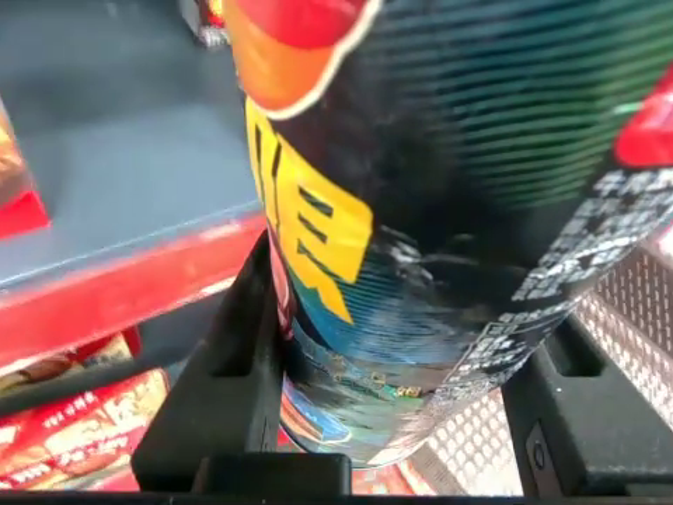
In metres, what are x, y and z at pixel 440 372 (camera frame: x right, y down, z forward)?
(0.017, 0.020, 0.075)

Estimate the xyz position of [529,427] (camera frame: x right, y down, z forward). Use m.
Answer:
(0.037, 0.034, 0.086)

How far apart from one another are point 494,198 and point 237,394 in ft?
0.174

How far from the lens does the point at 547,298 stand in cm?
6.0

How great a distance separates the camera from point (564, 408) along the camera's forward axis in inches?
2.95

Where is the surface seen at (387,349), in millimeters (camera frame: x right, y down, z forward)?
(8, 15, 70)

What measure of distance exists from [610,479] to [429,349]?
3.3 centimetres

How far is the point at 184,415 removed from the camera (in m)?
0.073

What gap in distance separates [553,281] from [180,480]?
0.195 ft

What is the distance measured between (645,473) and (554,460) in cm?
1.4

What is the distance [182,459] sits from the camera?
67mm

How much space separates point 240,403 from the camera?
0.075 meters

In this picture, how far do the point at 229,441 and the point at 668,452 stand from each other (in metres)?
0.068

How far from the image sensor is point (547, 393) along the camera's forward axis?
7.9 centimetres

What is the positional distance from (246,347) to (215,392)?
0.011 meters

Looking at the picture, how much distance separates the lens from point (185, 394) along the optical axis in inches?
3.02

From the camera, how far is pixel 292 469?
6.5 centimetres

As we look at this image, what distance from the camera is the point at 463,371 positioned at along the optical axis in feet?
0.246
